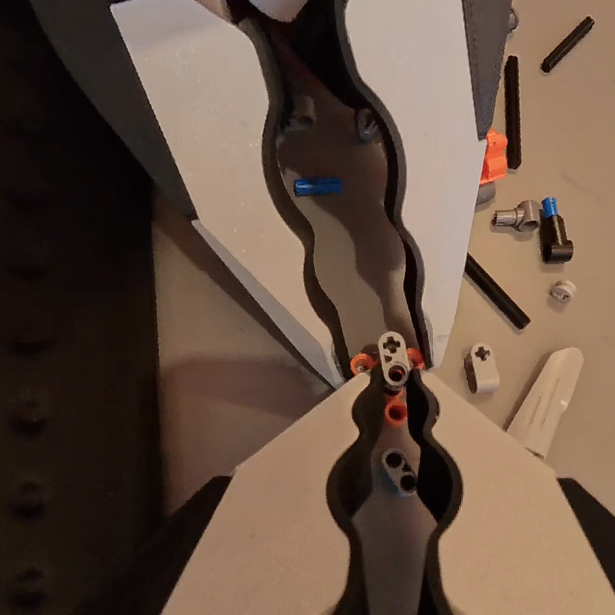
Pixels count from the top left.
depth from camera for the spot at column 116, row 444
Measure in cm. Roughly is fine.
15 cm
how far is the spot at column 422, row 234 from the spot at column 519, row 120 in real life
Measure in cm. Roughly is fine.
10 cm
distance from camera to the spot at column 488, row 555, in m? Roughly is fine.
0.07 m
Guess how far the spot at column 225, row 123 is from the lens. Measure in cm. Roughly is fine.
13 cm
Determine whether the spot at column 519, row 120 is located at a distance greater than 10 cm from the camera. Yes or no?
yes
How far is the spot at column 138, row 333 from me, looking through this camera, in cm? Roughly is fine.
17 cm
